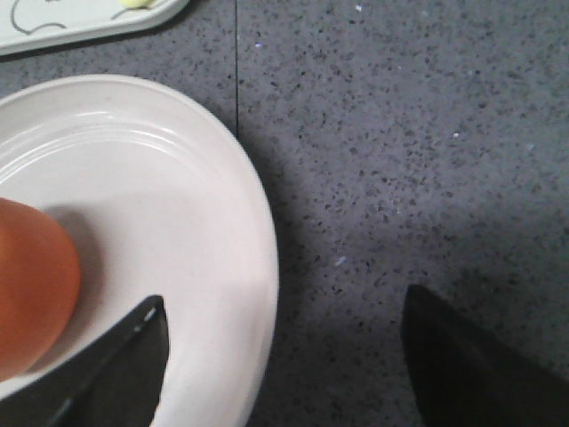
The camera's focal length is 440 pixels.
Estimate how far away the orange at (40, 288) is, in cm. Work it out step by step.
Actual size ~ 5.5 cm
Opposite edges: (40, 212), (40, 358)
Size in the image = 358 - 212 = 146 px
Distance = focal length * actual size / size in the image = 440 * 5.5 / 146 = 16.6 cm
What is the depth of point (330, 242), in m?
0.17
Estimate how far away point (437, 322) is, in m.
0.09
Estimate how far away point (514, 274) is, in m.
0.15
